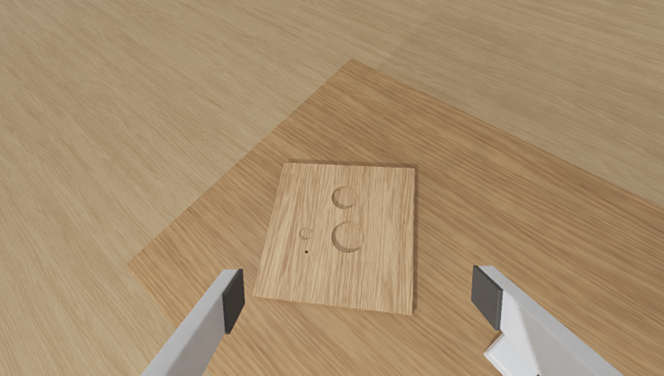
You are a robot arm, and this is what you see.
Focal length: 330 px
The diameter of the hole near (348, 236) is 4.4cm.
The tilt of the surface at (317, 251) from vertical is 90 deg.
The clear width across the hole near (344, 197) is 3.7cm.
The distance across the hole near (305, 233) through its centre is 1.8cm.
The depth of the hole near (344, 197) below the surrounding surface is 0.7cm.
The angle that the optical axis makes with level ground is 60 deg.
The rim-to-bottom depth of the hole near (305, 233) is 0.4cm.
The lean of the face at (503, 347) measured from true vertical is 89 deg.
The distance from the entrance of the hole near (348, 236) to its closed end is 0.7cm.
